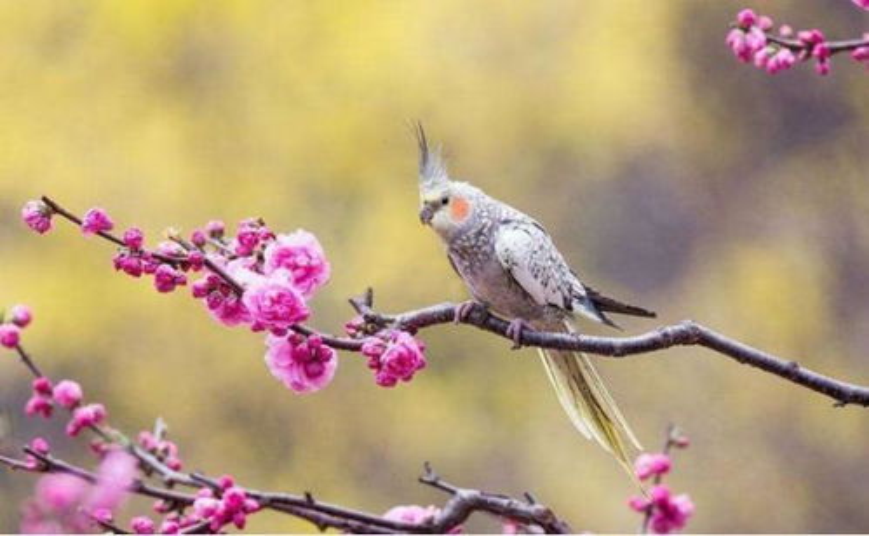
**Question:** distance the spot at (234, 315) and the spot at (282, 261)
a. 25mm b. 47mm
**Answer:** b

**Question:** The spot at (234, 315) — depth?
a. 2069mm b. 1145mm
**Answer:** b

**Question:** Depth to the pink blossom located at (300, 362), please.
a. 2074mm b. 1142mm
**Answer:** b

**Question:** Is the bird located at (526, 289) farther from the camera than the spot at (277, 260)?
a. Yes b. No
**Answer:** a

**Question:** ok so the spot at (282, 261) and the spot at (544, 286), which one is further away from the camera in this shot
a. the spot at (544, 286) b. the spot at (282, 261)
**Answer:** a

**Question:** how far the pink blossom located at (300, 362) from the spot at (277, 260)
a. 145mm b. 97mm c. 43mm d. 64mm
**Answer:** d

